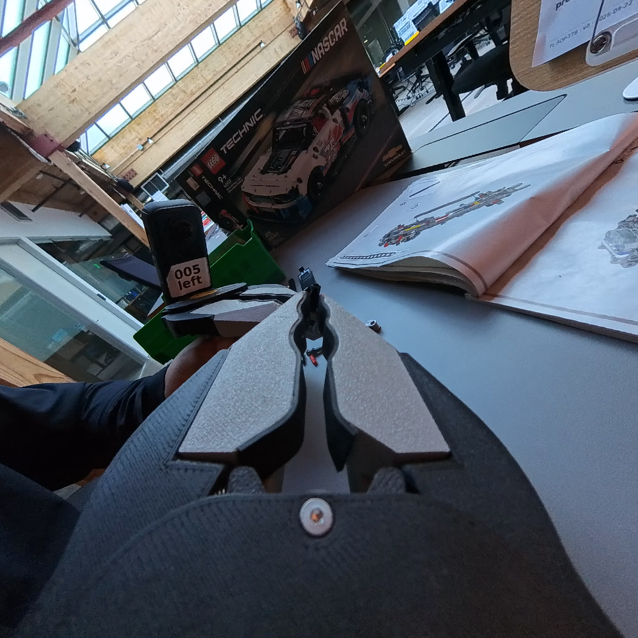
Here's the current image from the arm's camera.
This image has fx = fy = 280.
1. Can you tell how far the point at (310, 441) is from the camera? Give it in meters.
Estimated at 0.213m.
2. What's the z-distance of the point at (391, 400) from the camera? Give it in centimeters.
7.7cm, roughly.
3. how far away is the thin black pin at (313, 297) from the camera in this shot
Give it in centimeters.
Looks like 13.6cm.
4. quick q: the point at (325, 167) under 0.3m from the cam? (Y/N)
N
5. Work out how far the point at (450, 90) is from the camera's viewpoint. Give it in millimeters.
It's about 1993mm away.
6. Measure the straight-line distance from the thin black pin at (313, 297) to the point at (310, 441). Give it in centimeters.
It comes to 13.0cm.
